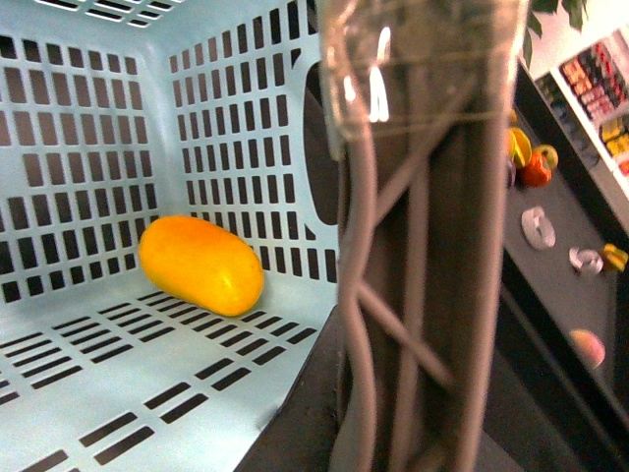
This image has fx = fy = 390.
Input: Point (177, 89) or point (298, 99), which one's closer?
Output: Point (298, 99).
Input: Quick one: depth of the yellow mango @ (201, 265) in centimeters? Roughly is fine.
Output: ~29cm.
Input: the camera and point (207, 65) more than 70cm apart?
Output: No.
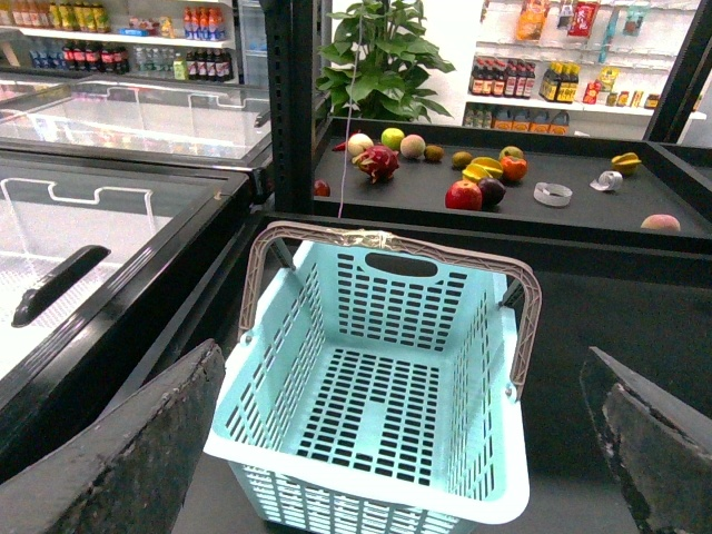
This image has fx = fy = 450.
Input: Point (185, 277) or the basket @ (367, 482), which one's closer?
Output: The basket @ (367, 482).
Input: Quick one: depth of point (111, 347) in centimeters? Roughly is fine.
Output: ~53cm.
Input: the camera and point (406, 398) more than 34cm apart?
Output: Yes.
